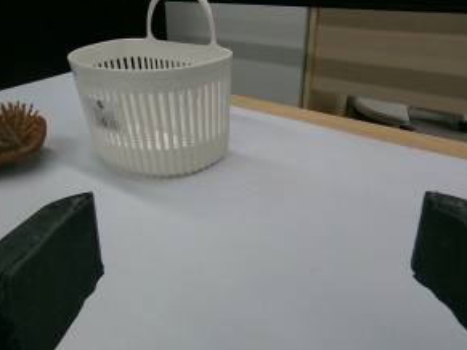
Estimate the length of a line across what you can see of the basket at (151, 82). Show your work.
Real span ≈ 13.6 cm
Edges: (84, 109), (230, 65)
Apparent span = √((230 - 84)² + (109 - 65)²) = 152 px
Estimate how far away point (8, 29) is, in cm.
129.4
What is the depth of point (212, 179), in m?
0.322
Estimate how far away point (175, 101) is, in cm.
28.5
